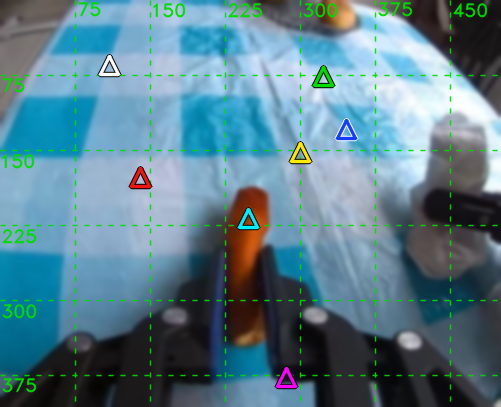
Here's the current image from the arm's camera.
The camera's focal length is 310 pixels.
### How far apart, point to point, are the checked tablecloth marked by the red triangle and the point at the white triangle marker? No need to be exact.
approximately 4 inches

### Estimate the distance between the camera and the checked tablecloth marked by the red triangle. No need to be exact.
approximately 6 inches

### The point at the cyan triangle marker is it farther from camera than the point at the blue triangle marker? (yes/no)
no

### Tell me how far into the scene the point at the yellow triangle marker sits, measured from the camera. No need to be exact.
approximately 7 inches

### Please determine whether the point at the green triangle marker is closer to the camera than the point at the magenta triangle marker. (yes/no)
no

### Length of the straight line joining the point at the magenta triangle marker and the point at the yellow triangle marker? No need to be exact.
approximately 5 inches

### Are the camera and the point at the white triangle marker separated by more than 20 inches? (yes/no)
no

